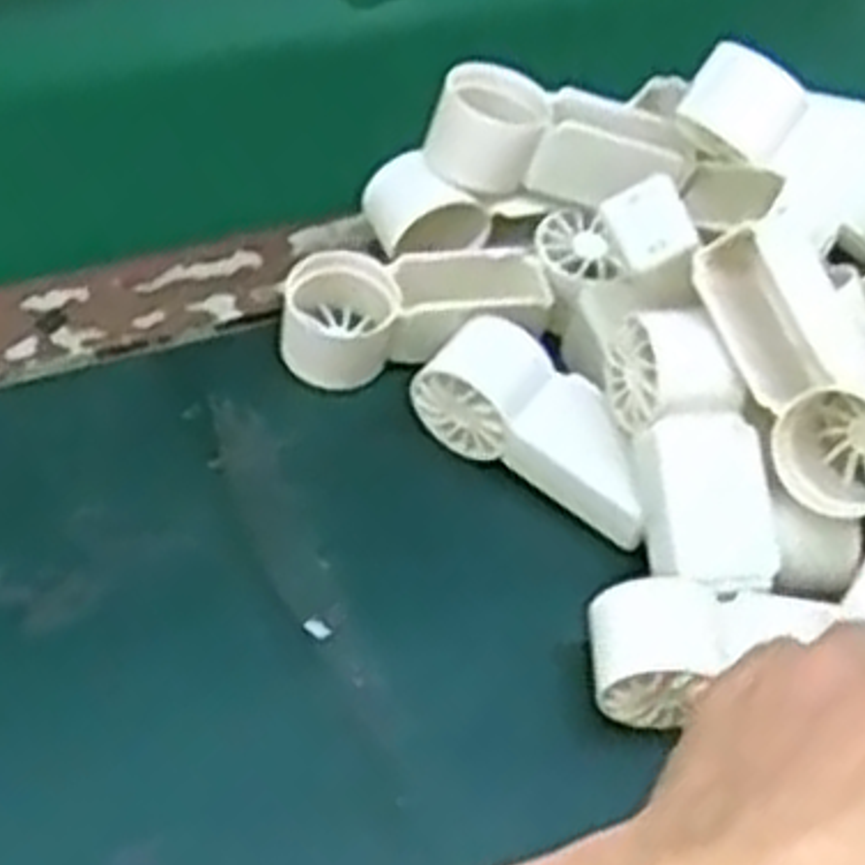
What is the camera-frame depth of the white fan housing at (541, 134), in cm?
58.5
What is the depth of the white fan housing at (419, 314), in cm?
57.6
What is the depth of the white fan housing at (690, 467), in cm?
51.3
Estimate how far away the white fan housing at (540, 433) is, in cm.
54.8
